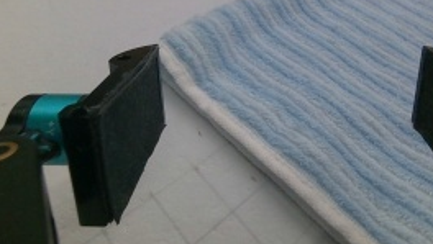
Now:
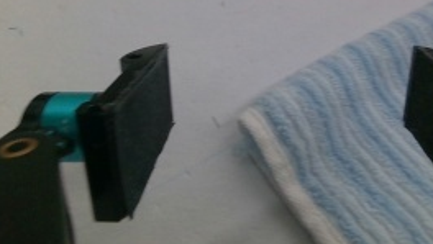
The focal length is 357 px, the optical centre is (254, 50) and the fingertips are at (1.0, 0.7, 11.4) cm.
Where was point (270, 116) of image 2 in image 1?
[171, 42]
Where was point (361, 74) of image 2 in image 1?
[246, 15]
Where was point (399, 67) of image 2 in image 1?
[280, 12]
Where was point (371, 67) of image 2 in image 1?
[255, 11]
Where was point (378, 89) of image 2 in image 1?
[262, 26]
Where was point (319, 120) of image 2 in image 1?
[210, 43]
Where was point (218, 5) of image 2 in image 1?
out of view
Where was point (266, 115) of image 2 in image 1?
[168, 43]
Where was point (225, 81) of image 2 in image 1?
[141, 35]
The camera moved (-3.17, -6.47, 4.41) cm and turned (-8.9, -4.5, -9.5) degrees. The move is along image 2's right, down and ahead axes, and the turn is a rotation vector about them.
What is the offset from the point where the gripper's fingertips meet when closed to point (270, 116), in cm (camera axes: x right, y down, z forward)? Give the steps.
Match in image 1: (171, 42)
Lens distortion: small
Corrected for the turn = (171, 42) rotated by (8.9, 4.5, 9.5) degrees = (206, -25)
Parallax in y = -25 - 116 = -141 px
Pixels from centre = -25 - 50 = -75 px
Depth = (focal length * move down - pixels from centre * move ahead) / parallax = (357 * (-6.47) - (-75) * 4.41) / (-141) = (-2309.79 - (-330.75)) / (-141) = -1979.04 / (-141) = 14.0 cm
Right of the camera = (x - centre x) * depth / focal length = (270 - 254) * 14.0 / 357 = 0.6 cm
Down from the camera = (y - centre y) * depth / focal length = (116 - 50) * 14.0 / 357 = 2.6 cm
Offset = (right, down, depth) - fingertips = (0.6, 2.6, 14.0) - (1.0, 0.7, 11.4) = (-0.4, 1.9, 2.6) cm
Is that point where the fingertips would close? no
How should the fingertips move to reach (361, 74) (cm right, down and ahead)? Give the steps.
Match in image 1: (246, 15)
Lens distortion: small
Corrected for the turn = (246, 15) rotated by (8.9, 4.5, 9.5) degrees = (285, -41)
Parallax in y = -41 - 74 = -115 px
Pixels from centre = -41 - 50 = -91 px
Depth = (focal length * move down - pixels from centre * move ahead) / parallax = (357 * (-6.47) - (-91) * 4.41) / (-115) = (-2309.79 - (-401.31)) / (-115) = -1908.48 / (-115) = 16.6 cm
Right of the camera = (x - centre x) * depth / focal length = (361 - 254) * 16.6 / 357 = 5.0 cm
Down from the camera = (y - centre y) * depth / focal length = (74 - 50) * 16.6 / 357 = 1.1 cm
Offset = (right, down, depth) - fingertips = (5.0, 1.1, 16.6) - (1.0, 0.7, 11.4) = (4.0, 0.4, 5.2) cm
Is that point where the fingertips would close? no
